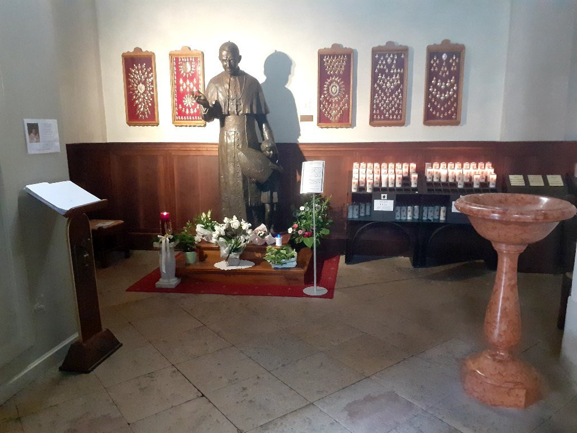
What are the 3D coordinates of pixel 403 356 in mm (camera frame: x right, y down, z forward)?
(818, 992, 3062)

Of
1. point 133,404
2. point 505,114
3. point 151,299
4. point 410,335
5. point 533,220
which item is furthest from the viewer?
point 505,114

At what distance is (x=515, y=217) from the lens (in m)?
2.15

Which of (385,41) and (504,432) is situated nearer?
(504,432)

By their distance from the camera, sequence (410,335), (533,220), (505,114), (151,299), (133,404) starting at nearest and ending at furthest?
(533,220) → (133,404) → (410,335) → (151,299) → (505,114)

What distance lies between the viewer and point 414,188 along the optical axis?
4.93 meters

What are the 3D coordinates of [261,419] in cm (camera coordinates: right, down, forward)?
(-15, 113, 242)

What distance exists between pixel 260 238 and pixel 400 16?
3.08 m

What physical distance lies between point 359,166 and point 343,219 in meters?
0.78

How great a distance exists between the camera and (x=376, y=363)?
298cm

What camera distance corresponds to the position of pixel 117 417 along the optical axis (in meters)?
2.43

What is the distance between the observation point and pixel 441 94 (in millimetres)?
5172

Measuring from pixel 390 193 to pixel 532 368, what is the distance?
2565 mm

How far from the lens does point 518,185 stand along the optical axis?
4.72 meters

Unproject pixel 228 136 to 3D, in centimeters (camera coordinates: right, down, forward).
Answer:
(-67, -90, 485)

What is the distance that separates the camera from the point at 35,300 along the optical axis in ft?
9.24

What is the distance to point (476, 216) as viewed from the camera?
7.64 feet

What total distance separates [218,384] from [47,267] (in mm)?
1390

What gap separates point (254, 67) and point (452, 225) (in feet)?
10.1

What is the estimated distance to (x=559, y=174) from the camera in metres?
4.87

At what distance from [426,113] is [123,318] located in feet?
13.3

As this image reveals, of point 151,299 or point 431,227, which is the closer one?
point 151,299

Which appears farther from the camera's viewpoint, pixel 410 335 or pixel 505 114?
pixel 505 114
